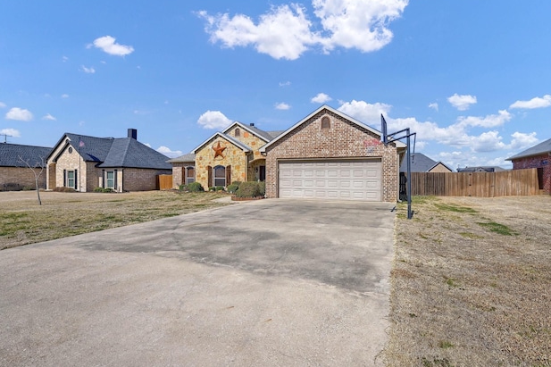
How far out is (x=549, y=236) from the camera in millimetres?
7334

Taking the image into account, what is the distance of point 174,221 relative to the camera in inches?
386

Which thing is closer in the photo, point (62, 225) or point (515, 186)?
point (62, 225)

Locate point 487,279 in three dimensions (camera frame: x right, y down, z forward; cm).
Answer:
(316, 143, 428)

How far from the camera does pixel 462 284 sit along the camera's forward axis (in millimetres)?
4073

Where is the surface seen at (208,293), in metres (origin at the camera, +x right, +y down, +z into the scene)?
(-0.88, 1.45, 3.83)

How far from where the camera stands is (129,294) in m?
3.83

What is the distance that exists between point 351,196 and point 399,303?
1313 centimetres

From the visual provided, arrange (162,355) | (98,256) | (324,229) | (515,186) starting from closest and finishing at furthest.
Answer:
(162,355) → (98,256) → (324,229) → (515,186)

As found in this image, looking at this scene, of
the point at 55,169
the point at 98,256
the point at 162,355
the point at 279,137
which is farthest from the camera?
the point at 55,169

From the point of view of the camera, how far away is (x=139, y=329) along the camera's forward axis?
298cm

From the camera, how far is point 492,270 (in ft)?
15.3

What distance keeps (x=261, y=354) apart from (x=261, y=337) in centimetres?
28

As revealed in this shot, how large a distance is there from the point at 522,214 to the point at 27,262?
51.0 ft

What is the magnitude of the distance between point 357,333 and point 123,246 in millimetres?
5350

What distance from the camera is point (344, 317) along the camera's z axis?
317cm

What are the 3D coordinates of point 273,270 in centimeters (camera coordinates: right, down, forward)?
(-2, 142, 475)

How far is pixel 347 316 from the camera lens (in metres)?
3.19

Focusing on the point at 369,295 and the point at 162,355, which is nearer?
the point at 162,355

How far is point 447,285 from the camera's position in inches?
159

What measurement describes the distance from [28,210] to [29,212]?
136 cm

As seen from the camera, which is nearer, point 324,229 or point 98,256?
point 98,256

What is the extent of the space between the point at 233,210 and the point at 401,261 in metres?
8.48
